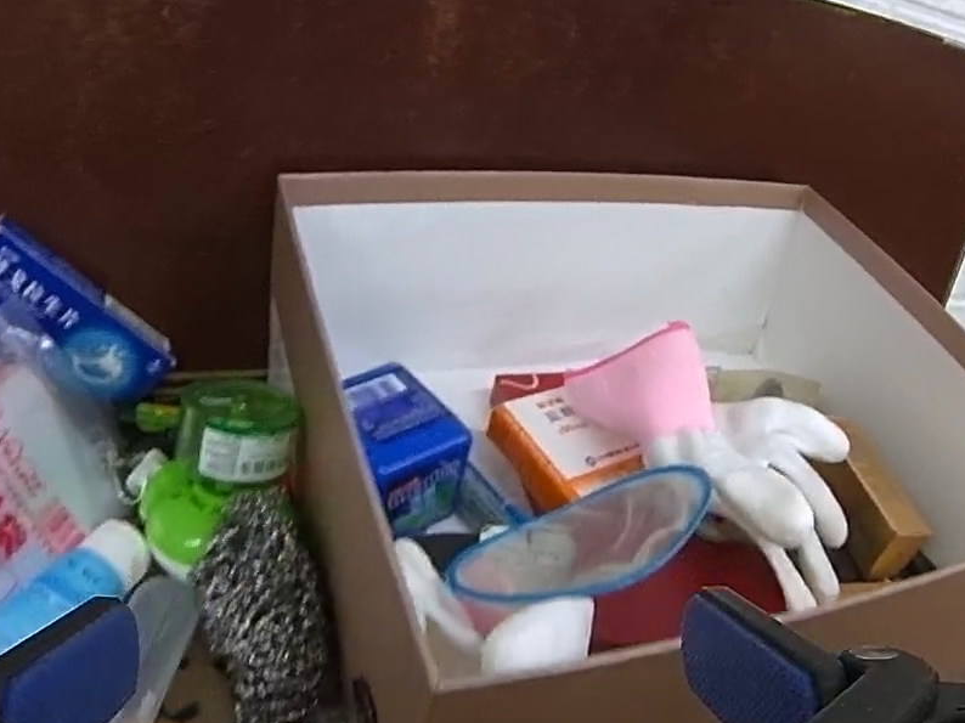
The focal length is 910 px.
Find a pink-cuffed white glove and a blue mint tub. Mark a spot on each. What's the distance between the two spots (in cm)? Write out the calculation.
Pink-cuffed white glove: at (724, 431), depth ≈ 37.9 cm
Blue mint tub: at (408, 431), depth ≈ 37.7 cm
Offset across the image ≈ 13.7 cm
Depth offset = 37.9 - 37.7 = 0.2 cm
Straight-line distance = √(offset across the image² + depth offset²) = √(13.7² + 0.2²) = 13.7 cm
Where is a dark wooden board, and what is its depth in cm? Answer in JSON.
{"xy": [257, 73], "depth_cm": 38.6}
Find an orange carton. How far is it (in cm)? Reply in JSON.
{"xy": [554, 456], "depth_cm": 39.9}
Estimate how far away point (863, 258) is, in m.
0.445
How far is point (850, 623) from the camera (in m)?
0.246
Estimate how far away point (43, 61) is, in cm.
35.4
